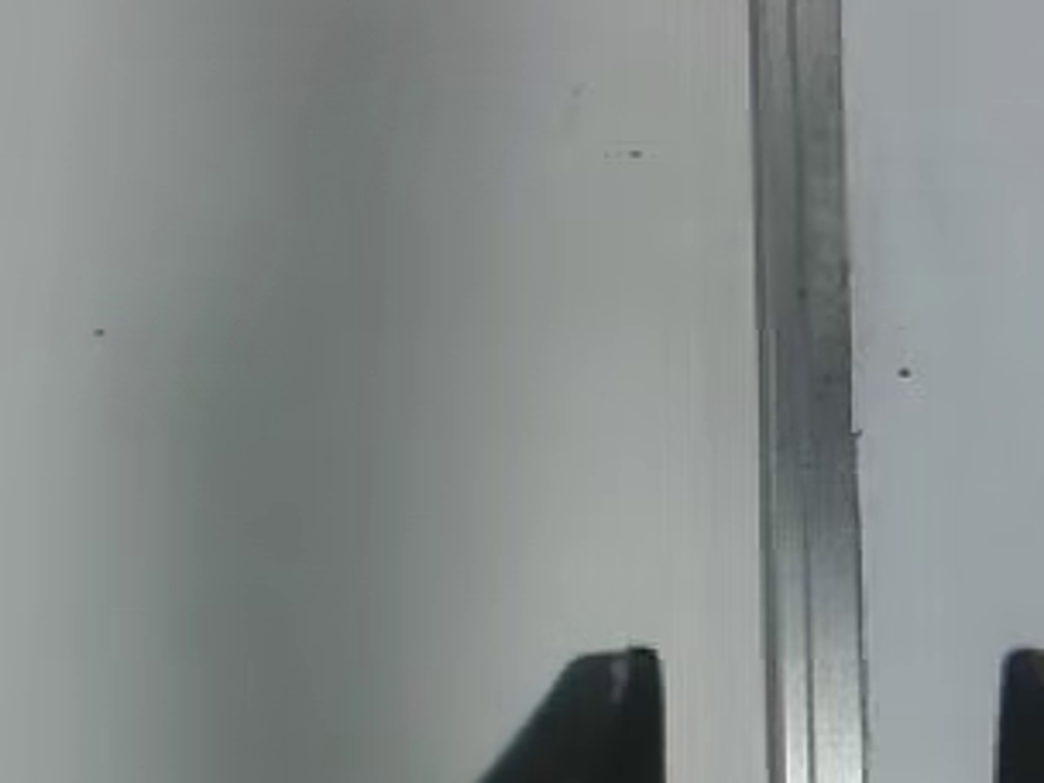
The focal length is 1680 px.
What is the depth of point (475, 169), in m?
0.36
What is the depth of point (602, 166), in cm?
36.4
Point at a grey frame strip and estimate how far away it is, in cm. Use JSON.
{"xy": [812, 489], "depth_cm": 35.5}
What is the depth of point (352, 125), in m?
0.36
